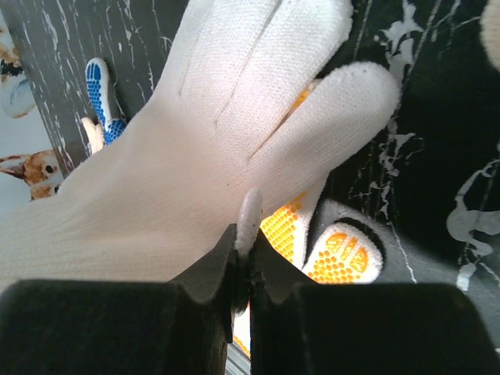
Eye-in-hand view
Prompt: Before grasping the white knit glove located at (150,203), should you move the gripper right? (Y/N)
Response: N.

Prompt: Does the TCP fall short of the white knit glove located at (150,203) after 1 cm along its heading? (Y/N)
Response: Y.

